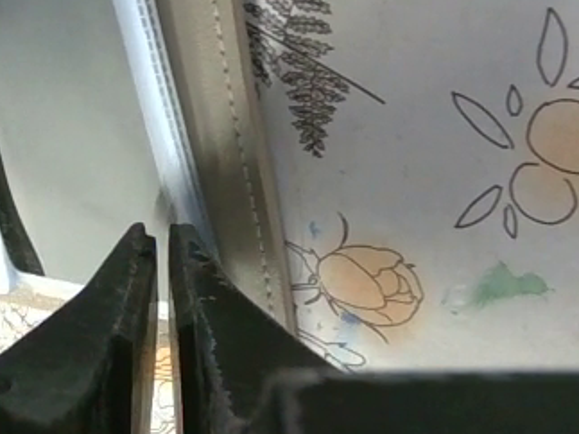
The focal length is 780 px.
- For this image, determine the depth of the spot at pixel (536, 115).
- Approx. 11.5 cm
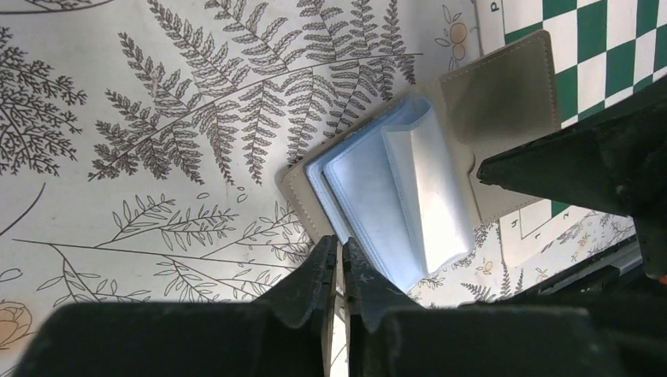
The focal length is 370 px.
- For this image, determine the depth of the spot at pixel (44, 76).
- Approx. 12.7 cm
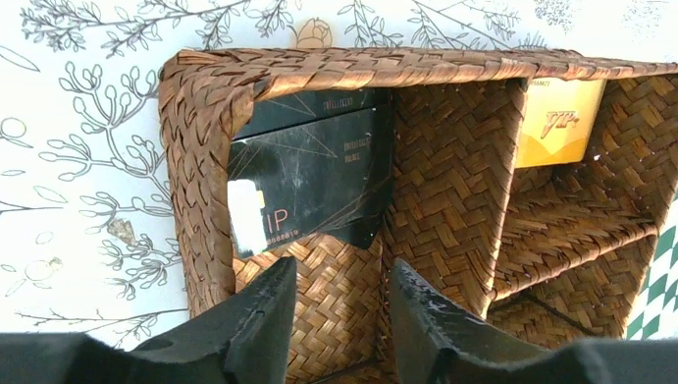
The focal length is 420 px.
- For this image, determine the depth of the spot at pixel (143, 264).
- Approx. 18.1 cm
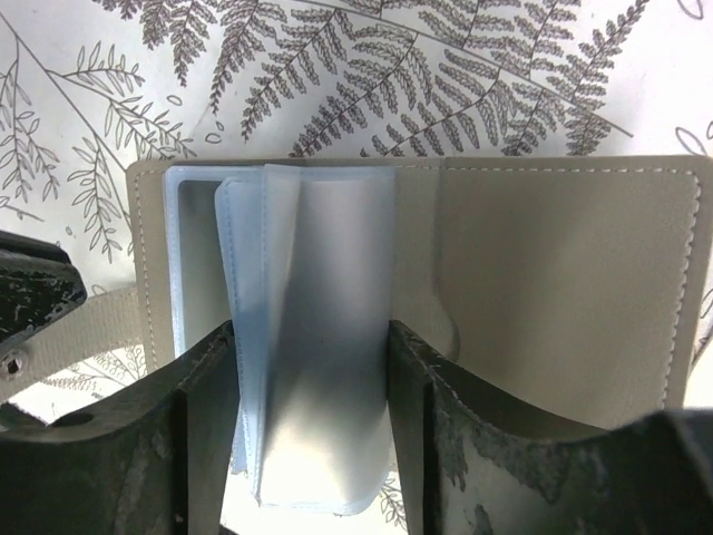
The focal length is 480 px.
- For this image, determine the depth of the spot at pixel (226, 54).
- Approx. 14.2 cm
